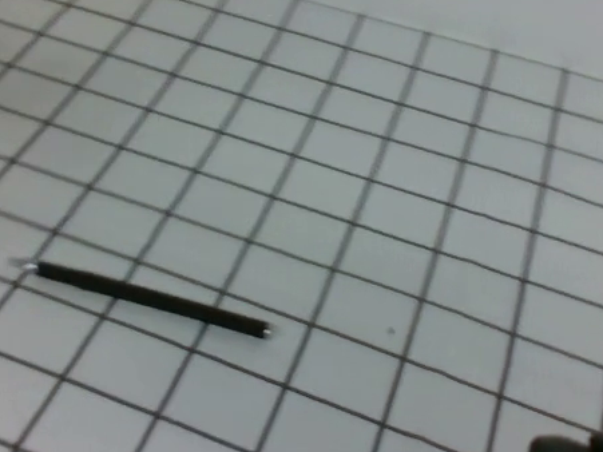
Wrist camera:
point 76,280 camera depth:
457 millimetres.
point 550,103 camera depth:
631 millimetres.
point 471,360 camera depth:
460 millimetres.
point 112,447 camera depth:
393 millimetres.
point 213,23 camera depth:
650 millimetres.
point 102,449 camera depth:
391 millimetres.
